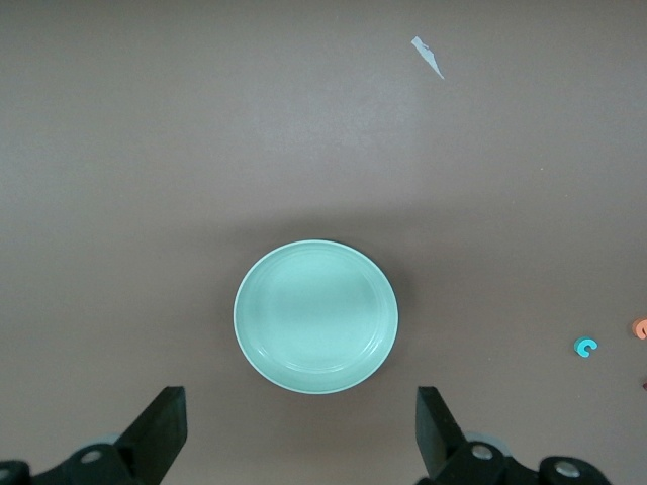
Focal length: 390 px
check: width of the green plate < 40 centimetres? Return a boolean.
True
